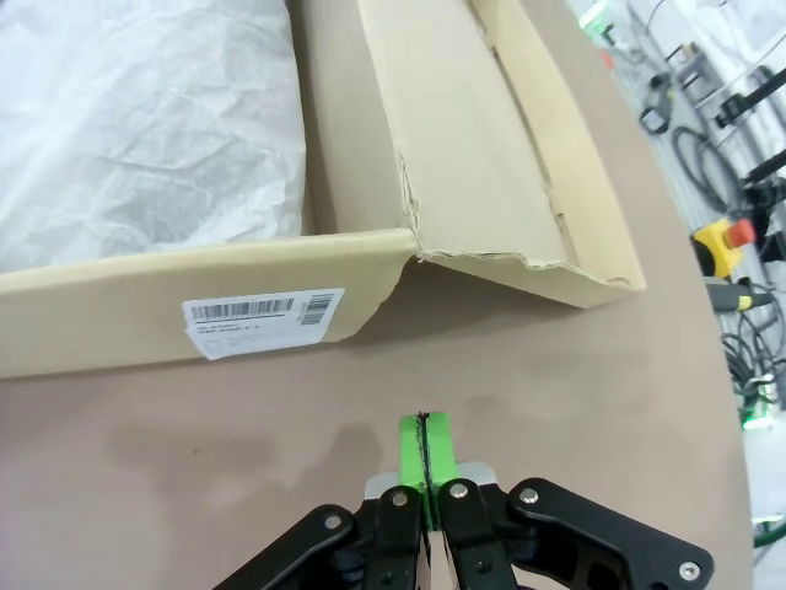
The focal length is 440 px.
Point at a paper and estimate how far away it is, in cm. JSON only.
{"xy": [227, 326], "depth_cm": 14.7}
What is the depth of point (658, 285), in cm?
33.3
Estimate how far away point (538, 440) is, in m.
0.253
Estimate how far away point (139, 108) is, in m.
0.143
